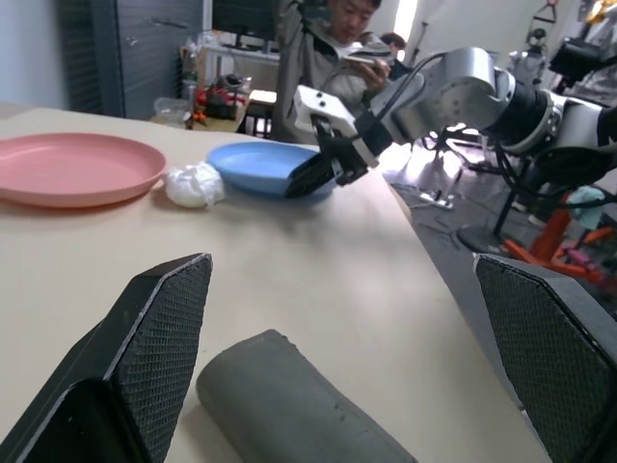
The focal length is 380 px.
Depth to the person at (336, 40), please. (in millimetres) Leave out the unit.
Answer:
1270
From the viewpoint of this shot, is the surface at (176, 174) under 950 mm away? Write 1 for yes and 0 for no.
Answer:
1
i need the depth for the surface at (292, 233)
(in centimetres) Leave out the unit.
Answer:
41.1
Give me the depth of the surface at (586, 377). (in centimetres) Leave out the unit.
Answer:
6.1
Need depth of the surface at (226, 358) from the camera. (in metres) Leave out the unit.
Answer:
0.211
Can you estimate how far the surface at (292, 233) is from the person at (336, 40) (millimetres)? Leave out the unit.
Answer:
1085
